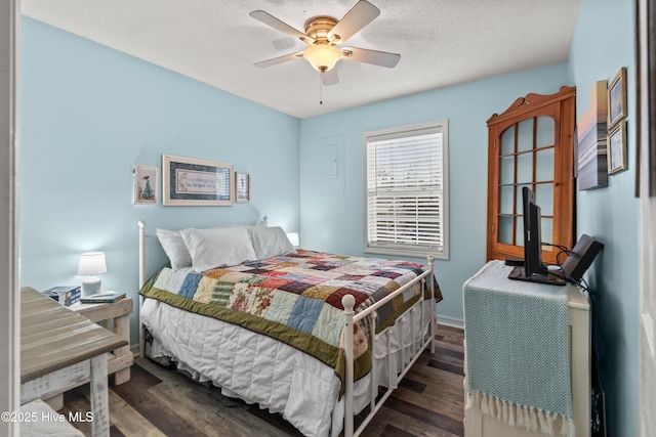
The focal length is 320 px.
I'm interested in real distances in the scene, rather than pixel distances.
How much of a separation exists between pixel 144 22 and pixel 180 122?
990mm

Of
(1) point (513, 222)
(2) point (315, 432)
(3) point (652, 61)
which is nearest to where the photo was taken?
(3) point (652, 61)

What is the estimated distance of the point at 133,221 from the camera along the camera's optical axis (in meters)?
2.75

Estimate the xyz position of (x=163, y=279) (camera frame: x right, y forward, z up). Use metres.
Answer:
(-1.38, 2.64, -0.51)

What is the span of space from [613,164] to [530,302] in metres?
0.65

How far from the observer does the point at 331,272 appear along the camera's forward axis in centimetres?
248

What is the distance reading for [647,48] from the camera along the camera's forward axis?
1.61 ft

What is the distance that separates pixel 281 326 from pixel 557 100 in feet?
8.37

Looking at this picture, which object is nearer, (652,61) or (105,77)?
(652,61)

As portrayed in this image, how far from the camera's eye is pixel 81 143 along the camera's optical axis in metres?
2.41

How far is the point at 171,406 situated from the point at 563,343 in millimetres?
2204

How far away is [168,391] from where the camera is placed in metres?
2.20

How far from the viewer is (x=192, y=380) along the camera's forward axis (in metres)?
2.34

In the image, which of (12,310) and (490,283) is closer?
(12,310)

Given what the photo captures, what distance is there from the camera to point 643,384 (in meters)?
0.56

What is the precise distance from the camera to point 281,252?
134 inches

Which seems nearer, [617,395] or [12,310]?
[12,310]

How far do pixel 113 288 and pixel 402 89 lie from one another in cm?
337

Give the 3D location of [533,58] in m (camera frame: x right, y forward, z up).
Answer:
(1.79, 2.74, 1.39)

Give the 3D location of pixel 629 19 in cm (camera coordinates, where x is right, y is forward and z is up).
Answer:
(102, 106, 67)

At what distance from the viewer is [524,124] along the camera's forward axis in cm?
271

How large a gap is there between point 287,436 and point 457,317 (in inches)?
90.1

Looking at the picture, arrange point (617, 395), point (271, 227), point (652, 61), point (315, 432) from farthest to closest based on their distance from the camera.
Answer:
point (271, 227), point (315, 432), point (617, 395), point (652, 61)
